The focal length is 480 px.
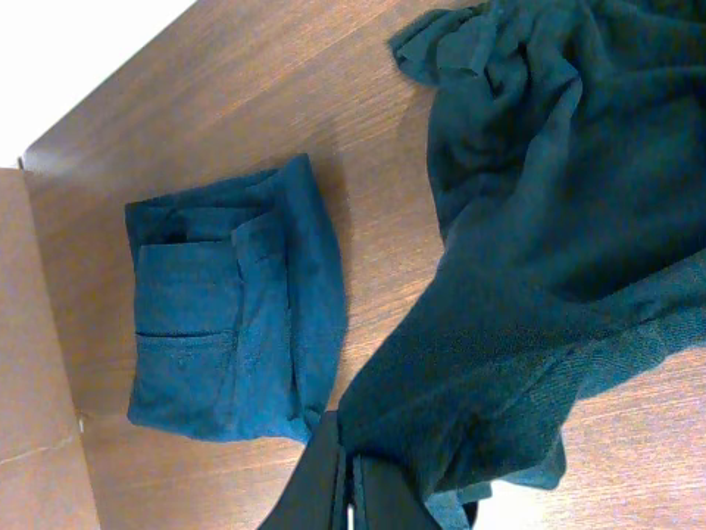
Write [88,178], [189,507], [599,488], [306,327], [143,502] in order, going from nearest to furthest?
1. [599,488]
2. [306,327]
3. [189,507]
4. [143,502]
5. [88,178]

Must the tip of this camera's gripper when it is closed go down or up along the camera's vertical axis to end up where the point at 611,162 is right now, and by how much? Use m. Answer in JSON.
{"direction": "up", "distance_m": 0.100}

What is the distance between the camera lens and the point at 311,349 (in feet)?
1.418

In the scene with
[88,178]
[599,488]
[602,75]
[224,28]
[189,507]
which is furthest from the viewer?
[88,178]

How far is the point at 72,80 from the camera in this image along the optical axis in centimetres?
61.3

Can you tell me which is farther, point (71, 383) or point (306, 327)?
point (71, 383)

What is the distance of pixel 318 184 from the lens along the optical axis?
0.470 meters

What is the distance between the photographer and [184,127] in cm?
55.9

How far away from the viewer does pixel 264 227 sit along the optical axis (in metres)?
0.439

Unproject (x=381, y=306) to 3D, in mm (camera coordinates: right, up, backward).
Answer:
(26, -38, -439)

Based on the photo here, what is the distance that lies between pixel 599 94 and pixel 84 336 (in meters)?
0.669

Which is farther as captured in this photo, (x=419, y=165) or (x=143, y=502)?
(x=143, y=502)

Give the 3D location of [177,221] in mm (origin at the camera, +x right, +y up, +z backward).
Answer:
(-187, 46, -509)

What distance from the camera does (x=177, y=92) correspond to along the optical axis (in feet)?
1.848

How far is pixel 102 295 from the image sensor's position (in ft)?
2.087

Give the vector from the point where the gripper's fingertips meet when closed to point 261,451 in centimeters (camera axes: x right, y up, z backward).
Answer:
(-9.8, -16.5, -41.5)

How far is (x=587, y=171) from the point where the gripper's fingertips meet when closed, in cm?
27.7

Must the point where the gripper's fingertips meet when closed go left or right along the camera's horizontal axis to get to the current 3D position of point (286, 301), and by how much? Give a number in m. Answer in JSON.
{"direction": "left", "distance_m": 0.060}

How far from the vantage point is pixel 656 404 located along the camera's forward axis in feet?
1.099

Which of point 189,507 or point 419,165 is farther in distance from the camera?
point 189,507

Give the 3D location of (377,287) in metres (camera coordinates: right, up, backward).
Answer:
(0.022, -0.021, -0.440)

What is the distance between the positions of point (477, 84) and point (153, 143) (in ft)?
1.324

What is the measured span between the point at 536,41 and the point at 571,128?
78 millimetres

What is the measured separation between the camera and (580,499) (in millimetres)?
360

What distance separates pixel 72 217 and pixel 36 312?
0.146m

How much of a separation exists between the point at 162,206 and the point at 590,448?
1.560ft

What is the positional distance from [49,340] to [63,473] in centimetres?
18.1
